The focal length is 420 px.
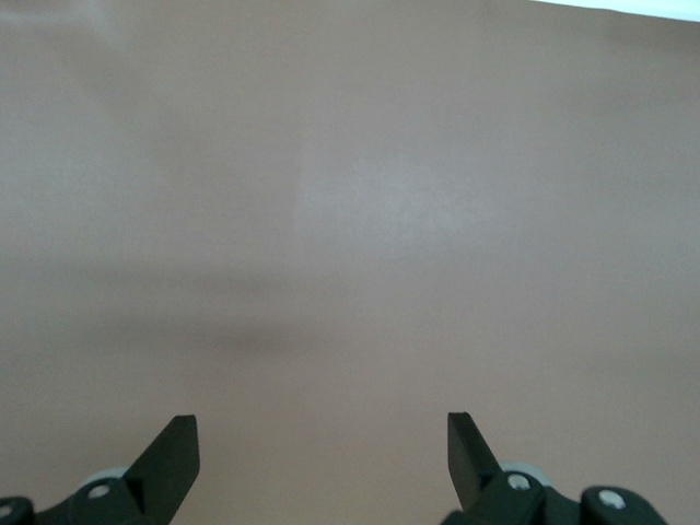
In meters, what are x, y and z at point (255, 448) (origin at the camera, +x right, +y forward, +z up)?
(-0.144, 0.621, -0.273)

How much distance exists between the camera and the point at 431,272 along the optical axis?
0.626m

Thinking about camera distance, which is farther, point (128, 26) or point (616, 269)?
point (616, 269)

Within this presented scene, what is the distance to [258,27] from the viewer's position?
23.29 inches

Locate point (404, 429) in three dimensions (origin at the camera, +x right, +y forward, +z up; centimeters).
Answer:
(7.7, 63.7, -24.9)

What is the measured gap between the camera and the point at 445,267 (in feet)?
2.058

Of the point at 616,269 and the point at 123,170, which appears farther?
the point at 616,269

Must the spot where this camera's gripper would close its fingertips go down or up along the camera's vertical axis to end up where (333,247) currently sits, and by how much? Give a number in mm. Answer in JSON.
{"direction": "up", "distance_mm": 84}

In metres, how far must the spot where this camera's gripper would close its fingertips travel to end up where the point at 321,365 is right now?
0.469

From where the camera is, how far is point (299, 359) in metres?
0.620

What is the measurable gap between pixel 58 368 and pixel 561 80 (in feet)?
2.745

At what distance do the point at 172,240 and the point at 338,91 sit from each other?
318mm

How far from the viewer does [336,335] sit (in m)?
0.622

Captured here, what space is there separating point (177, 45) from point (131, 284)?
1.124 ft

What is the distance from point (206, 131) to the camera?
23.45 inches

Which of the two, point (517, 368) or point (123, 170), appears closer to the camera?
point (123, 170)

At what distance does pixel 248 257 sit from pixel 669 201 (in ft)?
2.097

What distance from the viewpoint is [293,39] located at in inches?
23.41

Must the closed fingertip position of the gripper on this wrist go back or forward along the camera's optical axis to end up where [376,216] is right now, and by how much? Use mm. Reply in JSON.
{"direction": "forward", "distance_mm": 457}

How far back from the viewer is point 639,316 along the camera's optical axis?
2.122 ft

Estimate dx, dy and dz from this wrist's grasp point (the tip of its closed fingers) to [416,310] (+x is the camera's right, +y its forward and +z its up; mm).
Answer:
(105, 466, -8)

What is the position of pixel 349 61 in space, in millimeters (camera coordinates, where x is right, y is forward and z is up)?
(-5, 600, 288)

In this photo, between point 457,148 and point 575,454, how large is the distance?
0.510 meters

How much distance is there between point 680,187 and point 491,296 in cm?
33.5

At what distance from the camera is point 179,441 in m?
0.134
